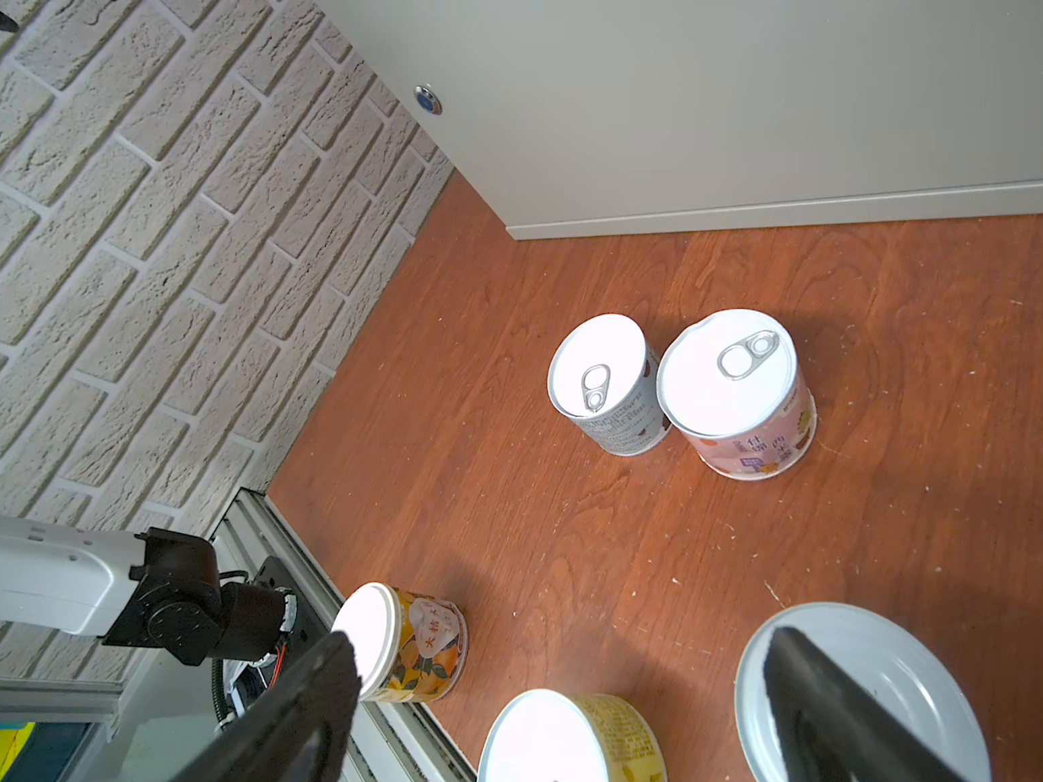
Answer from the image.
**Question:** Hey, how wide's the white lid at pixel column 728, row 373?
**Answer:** 7.4 cm

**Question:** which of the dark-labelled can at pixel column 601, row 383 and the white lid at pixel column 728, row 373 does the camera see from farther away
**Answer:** the dark-labelled can

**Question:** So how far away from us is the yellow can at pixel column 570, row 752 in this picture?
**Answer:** 20.9 cm

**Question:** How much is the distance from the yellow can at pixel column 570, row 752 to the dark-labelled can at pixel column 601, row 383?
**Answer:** 18.5 cm

